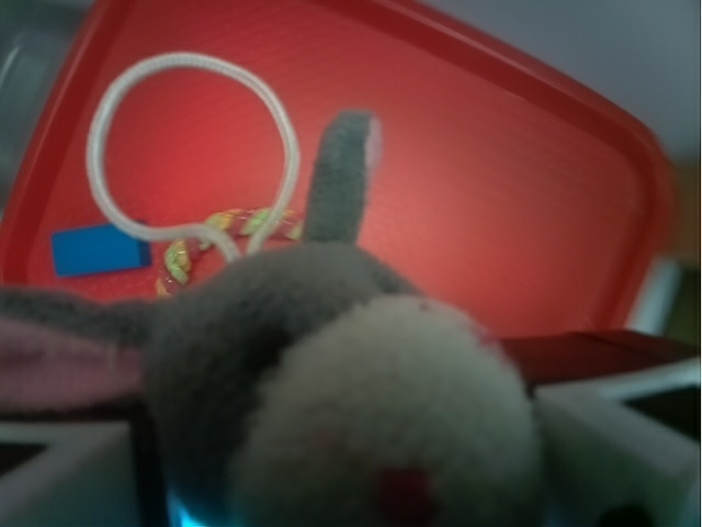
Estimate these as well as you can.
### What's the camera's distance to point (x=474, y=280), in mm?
236

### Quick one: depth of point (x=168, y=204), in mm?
233

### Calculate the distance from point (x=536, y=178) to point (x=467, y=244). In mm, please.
64

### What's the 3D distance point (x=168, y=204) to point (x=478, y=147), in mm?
206

